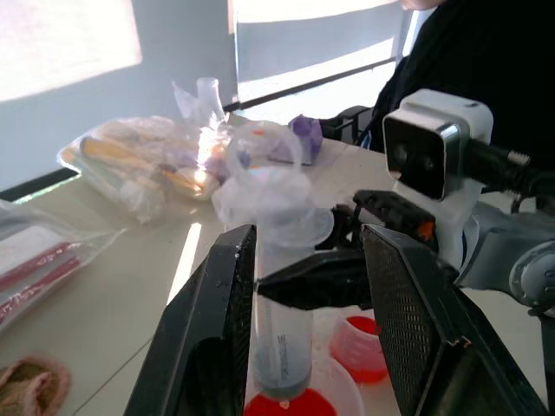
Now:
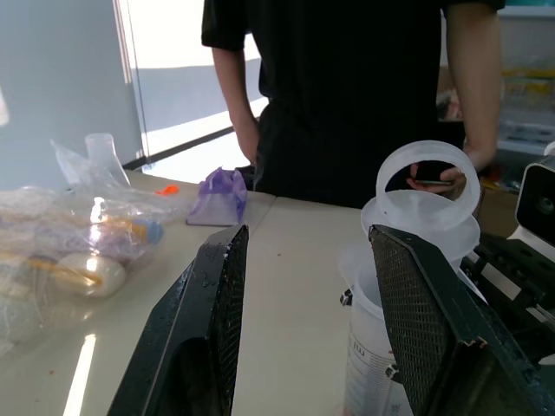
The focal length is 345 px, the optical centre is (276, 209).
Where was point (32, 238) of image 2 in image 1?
[160, 153]
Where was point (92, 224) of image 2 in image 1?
[199, 147]
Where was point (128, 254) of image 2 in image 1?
[224, 172]
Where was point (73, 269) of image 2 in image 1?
[186, 177]
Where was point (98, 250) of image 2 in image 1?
[203, 167]
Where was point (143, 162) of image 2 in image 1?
[237, 107]
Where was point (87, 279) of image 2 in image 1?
[195, 185]
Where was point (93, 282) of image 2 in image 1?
[199, 188]
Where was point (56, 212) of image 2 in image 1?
[176, 136]
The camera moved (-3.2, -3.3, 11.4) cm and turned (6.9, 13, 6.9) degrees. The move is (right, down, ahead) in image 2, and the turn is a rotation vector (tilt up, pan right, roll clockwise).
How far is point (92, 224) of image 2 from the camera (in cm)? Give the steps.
Match in image 1: (199, 147)
Lens distortion: small
Corrected for the turn = (199, 147) rotated by (-6.9, -13, -6.9) degrees = (108, 201)
Parallax in y = 201 - 224 = -23 px
Pixels from centre = 201 - 209 = -8 px
Depth = (focal length * move down - pixels from centre * move ahead) / parallax = (345 * (-3.3) - (-8) * 11.4) / (-23) = (-1138.5 - (-91.2)) / (-23) = -1047.3 / (-23) = 45.5 cm
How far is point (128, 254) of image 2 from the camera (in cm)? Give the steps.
Match in image 1: (224, 172)
Lens distortion: small
Corrected for the turn = (224, 172) rotated by (-6.9, -13, -6.9) degrees = (138, 225)
Parallax in y = 225 - 254 = -29 px
Pixels from centre = 225 - 209 = 16 px
Depth = (focal length * move down - pixels from centre * move ahead) / parallax = (345 * (-3.3) - 16 * 11.4) / (-29) = (-1138.5 - 182.4) / (-29) = -1320.9 / (-29) = 45.5 cm
